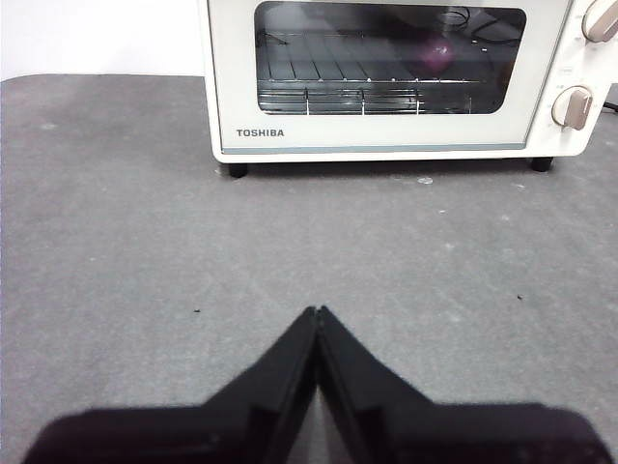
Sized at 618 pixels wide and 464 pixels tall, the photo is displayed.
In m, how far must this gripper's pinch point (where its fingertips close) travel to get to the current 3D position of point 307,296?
0.178

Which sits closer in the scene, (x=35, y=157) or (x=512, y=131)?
(x=512, y=131)

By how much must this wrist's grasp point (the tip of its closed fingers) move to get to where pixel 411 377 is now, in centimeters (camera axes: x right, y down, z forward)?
(5.3, 5.3, 12.7)

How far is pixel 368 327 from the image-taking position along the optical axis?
10.99 inches

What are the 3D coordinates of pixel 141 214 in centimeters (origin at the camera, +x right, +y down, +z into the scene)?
(-14.9, -1.6, 37.4)

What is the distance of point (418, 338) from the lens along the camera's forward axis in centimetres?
27.3

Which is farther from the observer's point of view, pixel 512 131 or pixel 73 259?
pixel 512 131

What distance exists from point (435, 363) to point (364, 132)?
8.84 inches

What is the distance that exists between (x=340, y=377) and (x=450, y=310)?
22.4 centimetres

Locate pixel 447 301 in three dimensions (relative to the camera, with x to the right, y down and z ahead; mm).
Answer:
(90, 47, 302)

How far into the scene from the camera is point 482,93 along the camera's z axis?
15.59 inches

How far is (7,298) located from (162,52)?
0.518 metres

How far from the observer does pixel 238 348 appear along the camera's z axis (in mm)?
261

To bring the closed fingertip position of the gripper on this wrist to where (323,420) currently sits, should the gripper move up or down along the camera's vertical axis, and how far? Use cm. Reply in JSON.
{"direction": "down", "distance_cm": 6.7}

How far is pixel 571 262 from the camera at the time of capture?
0.341 metres

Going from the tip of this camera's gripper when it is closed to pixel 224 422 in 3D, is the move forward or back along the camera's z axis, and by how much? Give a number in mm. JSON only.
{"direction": "back", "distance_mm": 69}

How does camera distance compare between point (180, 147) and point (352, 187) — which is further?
point (180, 147)

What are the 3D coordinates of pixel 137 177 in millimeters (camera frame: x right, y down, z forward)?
(-173, -53, 424)

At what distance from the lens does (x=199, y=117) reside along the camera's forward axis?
1.839 ft

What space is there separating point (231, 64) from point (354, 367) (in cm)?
31.7

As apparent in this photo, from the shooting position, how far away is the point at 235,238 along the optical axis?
35.0 cm

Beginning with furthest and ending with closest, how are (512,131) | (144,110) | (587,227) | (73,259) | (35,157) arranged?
(144,110) → (35,157) → (512,131) → (587,227) → (73,259)

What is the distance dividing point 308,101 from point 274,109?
0.099 feet

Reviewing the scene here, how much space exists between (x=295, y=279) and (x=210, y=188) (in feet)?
0.495

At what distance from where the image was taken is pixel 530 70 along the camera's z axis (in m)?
0.387

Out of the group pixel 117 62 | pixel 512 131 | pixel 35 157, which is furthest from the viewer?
pixel 117 62

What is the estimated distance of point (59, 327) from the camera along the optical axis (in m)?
0.269
